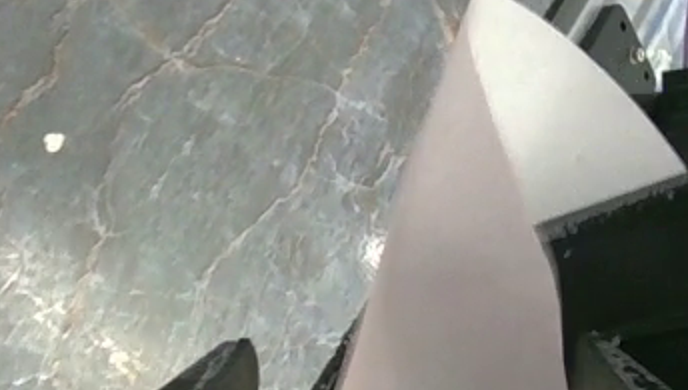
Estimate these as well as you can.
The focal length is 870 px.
**Question:** Compute the norm of the vector from point (679, 369) to point (271, 81). Report lengths in inches. Leave out the unit.
**Answer:** 10.0

**Question:** For this photo, is point (531, 365) or point (271, 81) closer to the camera?
**Answer:** point (531, 365)

**Question:** Now find how far point (209, 171) is from point (495, 323). Report lengths in inches. Leave out the unit.
**Answer:** 8.4

**Question:** Roughly how far is point (531, 365) from point (53, 69) in the actual scene, in inches? Leave out the unit.
**Answer:** 8.5

**Question:** Is point (129, 193) farther from the camera than point (495, 323)? Return a boolean.
**Answer:** true

**Question:** Answer this for the image: point (53, 69) closer to the camera than point (679, 369)? Return a boolean.
**Answer:** false

**Question:** depth of point (209, 171)
Report lengths in inches. Leave out the unit.
**Answer:** 13.5

